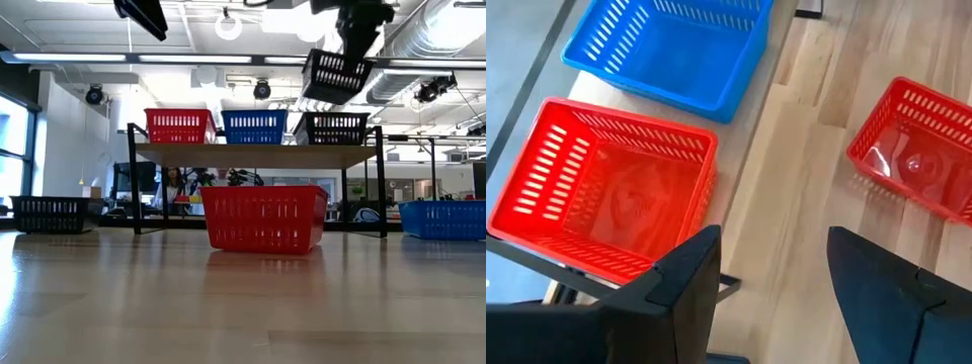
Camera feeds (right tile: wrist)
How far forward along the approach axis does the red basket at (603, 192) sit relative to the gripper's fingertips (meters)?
0.175
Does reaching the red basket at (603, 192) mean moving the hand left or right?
left
